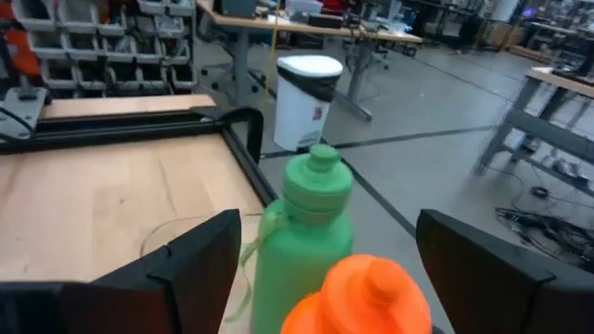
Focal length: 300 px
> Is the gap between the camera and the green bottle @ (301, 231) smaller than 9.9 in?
Yes.
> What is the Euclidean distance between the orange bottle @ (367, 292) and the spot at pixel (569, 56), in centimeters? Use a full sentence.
Going straight from the orange bottle @ (367, 292) to the spot at pixel (569, 56) covers 234.6 cm.
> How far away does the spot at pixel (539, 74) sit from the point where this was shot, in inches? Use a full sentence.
Seen from the camera, the spot at pixel (539, 74) lies at a depth of 67.9 in.
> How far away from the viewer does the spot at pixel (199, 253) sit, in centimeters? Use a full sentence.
Looking through the camera, the spot at pixel (199, 253) is about 7.2 cm away.
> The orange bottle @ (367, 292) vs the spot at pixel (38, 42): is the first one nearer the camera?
Yes.
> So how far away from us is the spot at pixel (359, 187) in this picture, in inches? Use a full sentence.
The camera is separated from the spot at pixel (359, 187) by 73.3 in.
